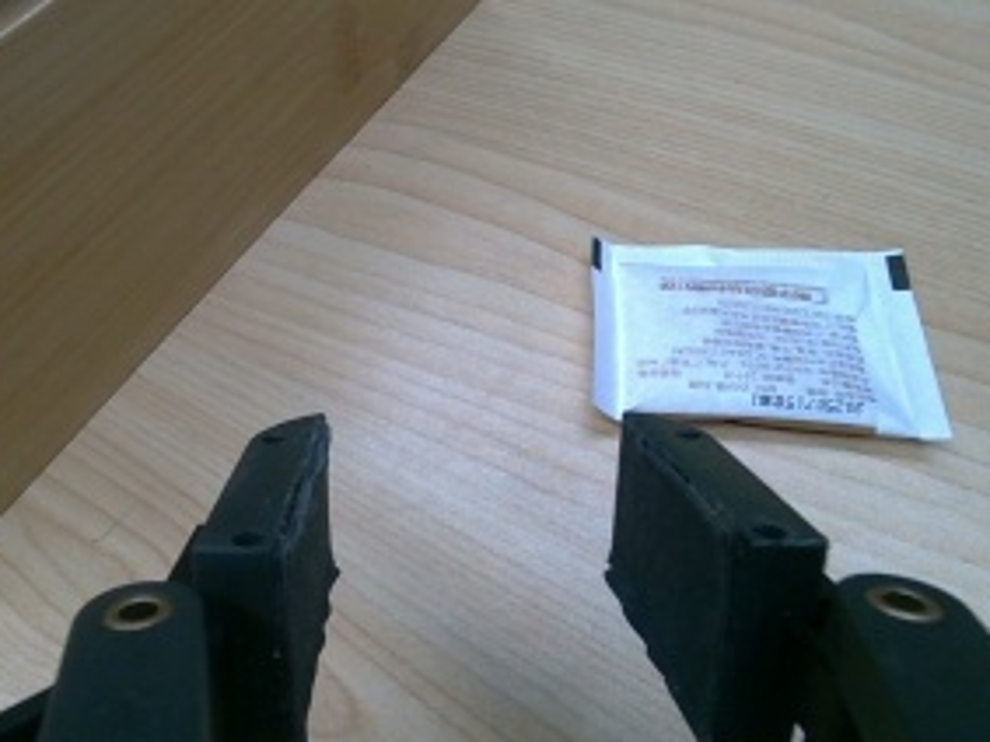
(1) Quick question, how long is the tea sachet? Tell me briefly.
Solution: It's about 6.8 centimetres long.
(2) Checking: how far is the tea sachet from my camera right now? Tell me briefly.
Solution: It's roughly 15.8 centimetres from the lens.
